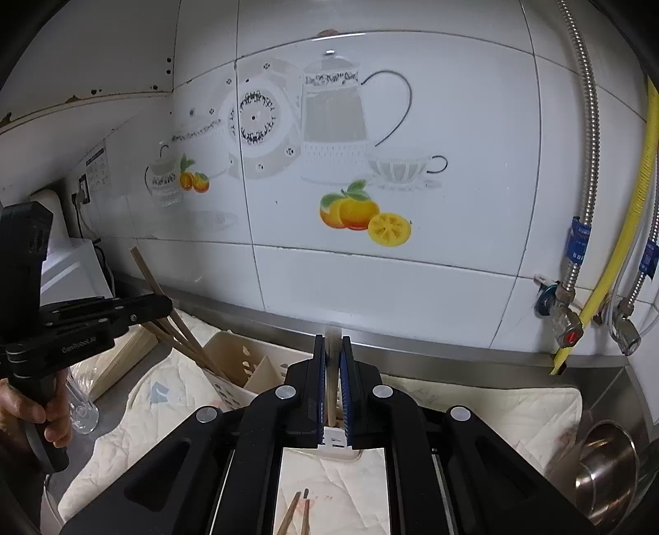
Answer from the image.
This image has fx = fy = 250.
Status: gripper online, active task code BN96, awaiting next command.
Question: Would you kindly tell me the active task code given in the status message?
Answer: The active task code is BN96.

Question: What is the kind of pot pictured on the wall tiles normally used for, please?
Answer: Serving hot drinks.

Question: The spot at (291, 340) vs the spot at (304, 224): how much deeper into the scene is the first (inches)? Digits only.
Answer: 2.4

Question: The spot at (181, 94) is how far from the camera (inches)? Digits only.
Answer: 9.4

Question: Which lies at a shorter distance from the camera: the spot at (254, 284) or the spot at (282, 169)?
Answer: spot at (282, 169)

Question: distance camera the pale chopstick at (332, 371)
(in inches) Digits only.
Answer: 4.6

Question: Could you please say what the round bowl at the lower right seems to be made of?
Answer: Shiny metal, likely stainless steel.

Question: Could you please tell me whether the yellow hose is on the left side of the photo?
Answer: No, it's on the right.

